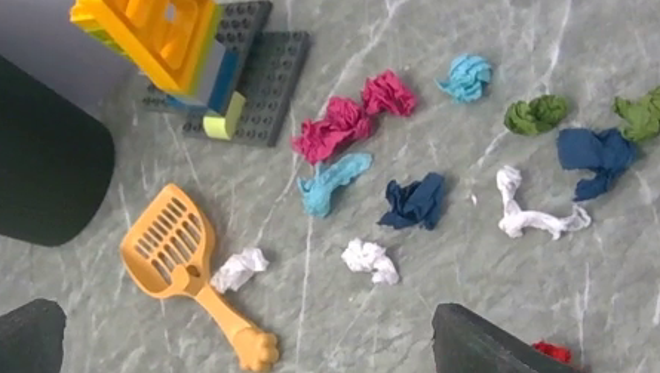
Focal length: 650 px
Q1. Given pixel <512, 82> and pixel <34, 139>, return the one closer to the camera.
A1. pixel <512, 82>

Q2. How much distance lies between pixel <34, 139> and pixel <427, 120>, point to point? (Unit: cm) Just the number.
A2. 43.4

Q3. If I'm looking through this camera, how far away is pixel <180, 31>? (Unit: cm) Just the number.
A3. 59.9

Q4. Need the farther of pixel <521, 67> and pixel <555, 270> from the camera.
A4. pixel <521, 67>

Q5. How much distance separates the camera from pixel <427, 120>? (Unit: cm) Just the number.
A5. 57.3

Q6. Estimate depth: pixel <289, 227>. (Unit: cm) Just the number.
A6. 61.0

